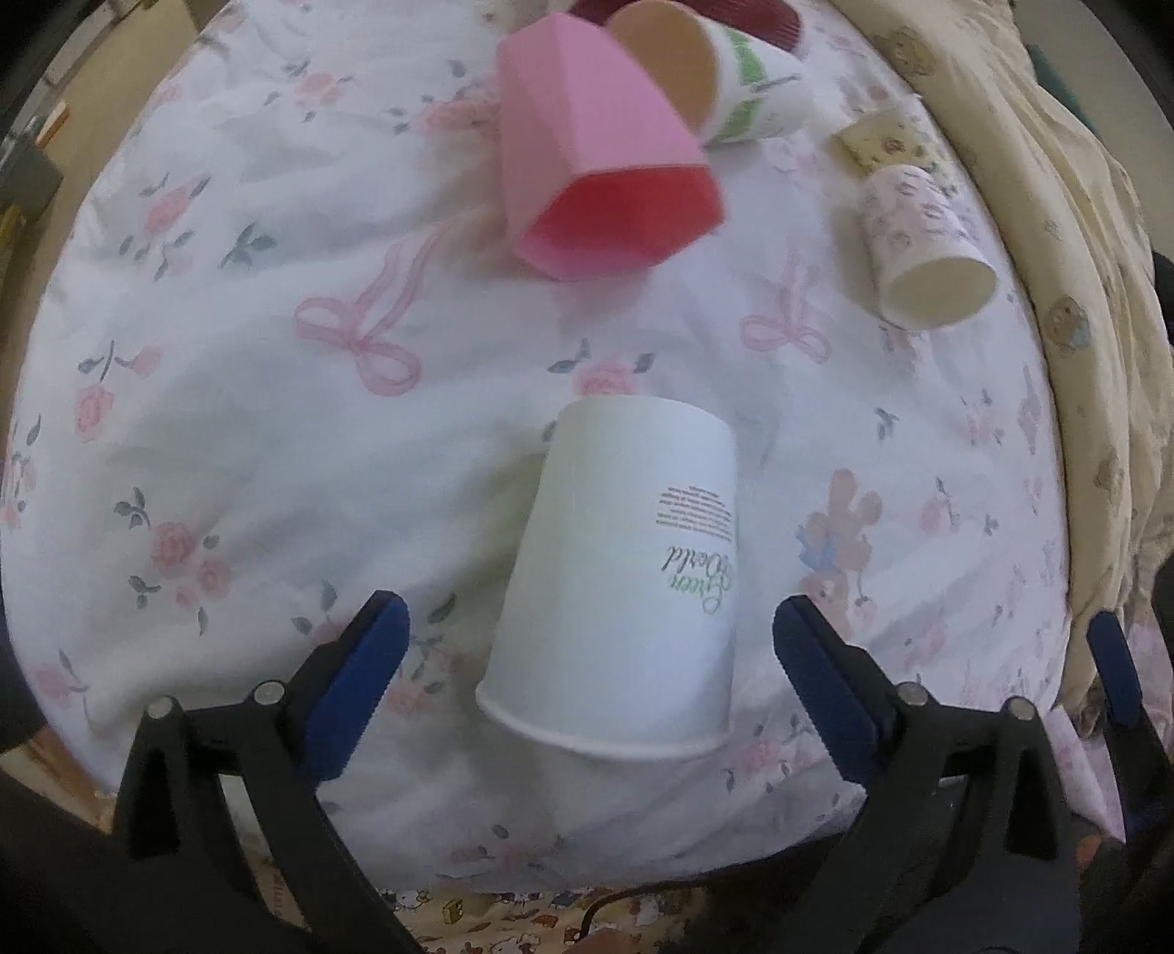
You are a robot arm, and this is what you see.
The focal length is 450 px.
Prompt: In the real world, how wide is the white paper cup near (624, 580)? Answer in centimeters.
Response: Approximately 5.5 cm

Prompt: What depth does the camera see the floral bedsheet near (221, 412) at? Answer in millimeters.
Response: Approximately 107 mm

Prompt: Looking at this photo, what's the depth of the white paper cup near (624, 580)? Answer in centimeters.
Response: Approximately 9.3 cm

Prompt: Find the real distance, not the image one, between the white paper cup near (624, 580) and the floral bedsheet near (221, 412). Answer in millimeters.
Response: Approximately 132 mm

